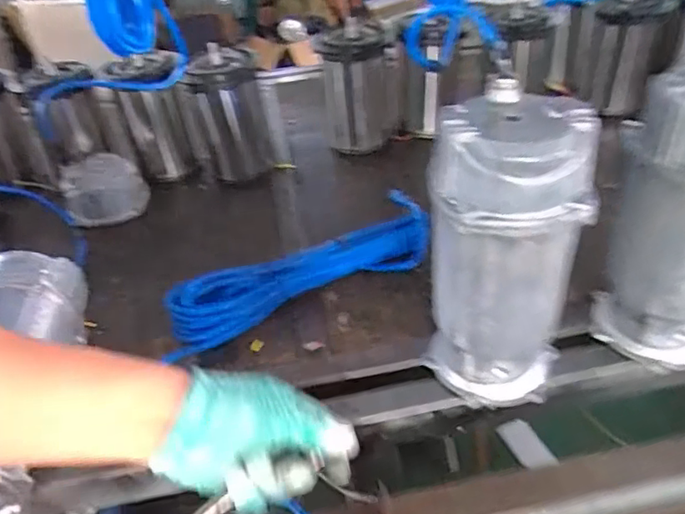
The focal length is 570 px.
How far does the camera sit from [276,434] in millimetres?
408

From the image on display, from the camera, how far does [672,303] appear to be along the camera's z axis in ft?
1.849

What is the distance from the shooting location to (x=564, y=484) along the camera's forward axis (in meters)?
0.540

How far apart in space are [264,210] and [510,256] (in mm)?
559

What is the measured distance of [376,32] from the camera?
0.959 meters

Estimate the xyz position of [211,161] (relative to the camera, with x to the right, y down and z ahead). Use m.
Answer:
(-0.246, -0.180, 1.065)

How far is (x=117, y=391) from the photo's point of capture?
1.236ft

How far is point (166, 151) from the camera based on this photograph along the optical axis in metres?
1.045

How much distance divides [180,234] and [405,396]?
1.600ft

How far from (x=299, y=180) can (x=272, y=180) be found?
0.049 m

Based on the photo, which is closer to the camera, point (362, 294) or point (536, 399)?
point (536, 399)

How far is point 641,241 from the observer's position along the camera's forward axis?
56.2cm

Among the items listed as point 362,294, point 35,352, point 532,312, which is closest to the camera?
point 35,352

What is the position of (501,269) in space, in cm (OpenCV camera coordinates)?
(13.9, 1.1, 49.2)

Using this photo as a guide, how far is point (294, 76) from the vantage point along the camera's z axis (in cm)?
142.2

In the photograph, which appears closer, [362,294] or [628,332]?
[628,332]

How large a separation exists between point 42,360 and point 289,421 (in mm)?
170

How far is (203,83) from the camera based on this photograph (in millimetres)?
889

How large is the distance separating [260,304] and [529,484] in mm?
364

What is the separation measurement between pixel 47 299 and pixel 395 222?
44.9 cm

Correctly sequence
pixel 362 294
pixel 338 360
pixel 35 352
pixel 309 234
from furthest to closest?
pixel 309 234
pixel 362 294
pixel 338 360
pixel 35 352

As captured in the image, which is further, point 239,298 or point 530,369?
point 239,298

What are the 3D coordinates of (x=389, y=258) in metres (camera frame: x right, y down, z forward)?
(0.064, 0.002, 0.775)
